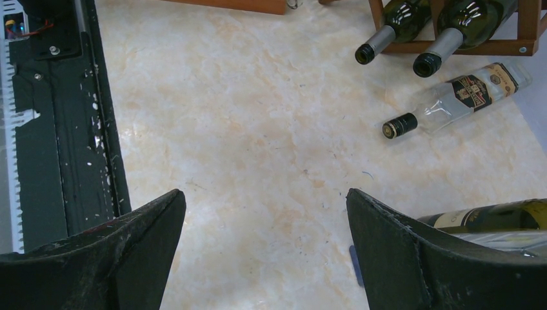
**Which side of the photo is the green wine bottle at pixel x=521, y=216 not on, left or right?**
left

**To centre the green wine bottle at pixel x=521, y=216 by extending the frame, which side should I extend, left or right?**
right

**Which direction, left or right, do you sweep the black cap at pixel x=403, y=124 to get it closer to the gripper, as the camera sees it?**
left

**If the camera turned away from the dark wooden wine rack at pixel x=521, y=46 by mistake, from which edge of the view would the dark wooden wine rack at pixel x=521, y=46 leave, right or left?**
right

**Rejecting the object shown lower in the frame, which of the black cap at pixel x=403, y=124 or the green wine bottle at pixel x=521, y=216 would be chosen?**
the black cap

